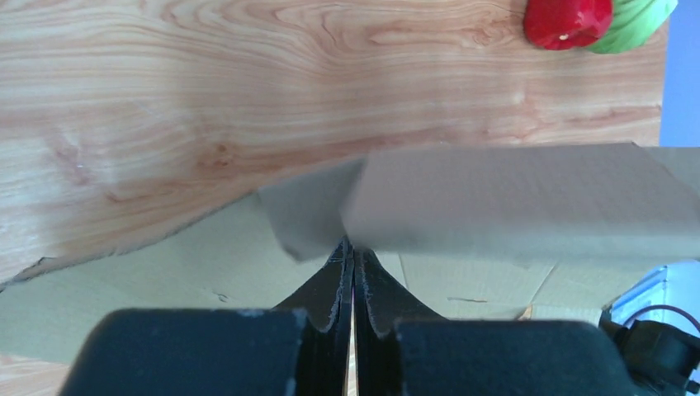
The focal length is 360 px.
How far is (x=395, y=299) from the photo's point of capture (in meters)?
0.08

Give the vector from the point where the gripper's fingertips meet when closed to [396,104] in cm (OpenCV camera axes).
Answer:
(3.9, -10.8, 18.3)

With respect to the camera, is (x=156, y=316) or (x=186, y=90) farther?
(x=186, y=90)

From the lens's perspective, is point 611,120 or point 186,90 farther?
point 611,120

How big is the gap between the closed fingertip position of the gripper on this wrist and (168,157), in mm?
171

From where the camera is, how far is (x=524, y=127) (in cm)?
42.3

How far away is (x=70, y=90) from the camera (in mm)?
218

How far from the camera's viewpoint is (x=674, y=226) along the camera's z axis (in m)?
0.10

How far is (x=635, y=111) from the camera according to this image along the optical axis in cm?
54.1

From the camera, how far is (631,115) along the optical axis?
537 mm

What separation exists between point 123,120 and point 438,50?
277 mm

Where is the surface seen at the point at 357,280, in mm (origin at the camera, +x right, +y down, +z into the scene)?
(0, 22, 98)

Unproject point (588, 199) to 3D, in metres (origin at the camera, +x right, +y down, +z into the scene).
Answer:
(0.075, -0.001, 0.114)

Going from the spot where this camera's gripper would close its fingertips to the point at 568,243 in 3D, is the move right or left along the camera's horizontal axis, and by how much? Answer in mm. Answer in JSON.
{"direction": "right", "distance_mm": 67}

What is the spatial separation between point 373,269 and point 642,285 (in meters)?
0.74

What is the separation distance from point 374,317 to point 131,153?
23.5cm

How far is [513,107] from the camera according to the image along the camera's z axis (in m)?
0.41

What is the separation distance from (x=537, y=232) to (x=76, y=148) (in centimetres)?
26.3

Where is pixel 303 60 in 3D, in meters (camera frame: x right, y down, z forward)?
(-0.042, -0.113, 0.285)

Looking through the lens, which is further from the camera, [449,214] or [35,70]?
[35,70]

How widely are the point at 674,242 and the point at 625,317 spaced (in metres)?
0.66

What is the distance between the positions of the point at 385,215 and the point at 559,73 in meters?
0.43

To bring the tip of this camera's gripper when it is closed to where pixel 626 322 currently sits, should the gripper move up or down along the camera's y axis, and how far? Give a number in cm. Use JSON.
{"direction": "down", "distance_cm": 19.3}

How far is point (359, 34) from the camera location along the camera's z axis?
0.30 metres

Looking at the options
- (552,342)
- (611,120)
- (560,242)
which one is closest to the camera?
(552,342)

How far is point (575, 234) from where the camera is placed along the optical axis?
10.8 centimetres

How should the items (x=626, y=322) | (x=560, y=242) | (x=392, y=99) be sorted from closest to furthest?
(x=560, y=242) → (x=392, y=99) → (x=626, y=322)
